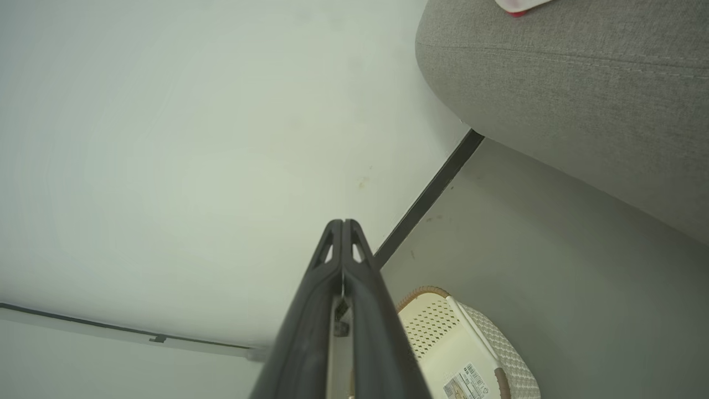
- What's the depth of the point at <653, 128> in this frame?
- Somewhere near 16.9 cm.
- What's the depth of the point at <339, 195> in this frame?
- Somewhere near 65.3 cm.
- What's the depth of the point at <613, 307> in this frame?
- Somewhere near 36.8 cm.
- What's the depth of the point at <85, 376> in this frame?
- Somewhere near 57.7 cm.
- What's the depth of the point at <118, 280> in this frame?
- Somewhere near 63.6 cm.
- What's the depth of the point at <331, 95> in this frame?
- Somewhere near 52.1 cm.
